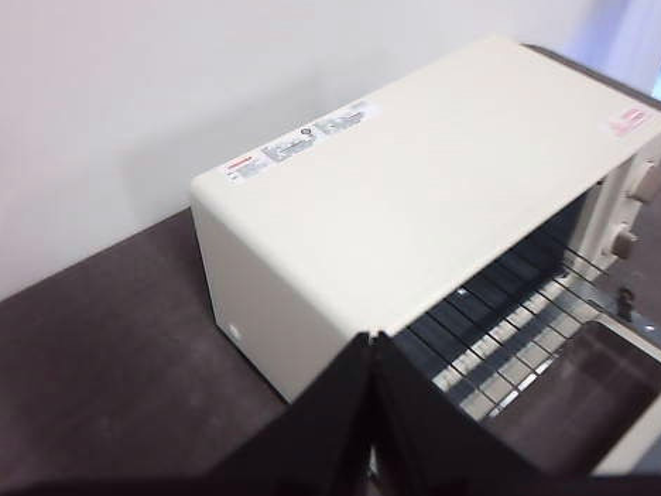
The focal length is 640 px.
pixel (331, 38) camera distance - 30 inches.
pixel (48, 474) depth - 22 inches.
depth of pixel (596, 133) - 20 inches.
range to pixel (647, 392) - 23 inches.
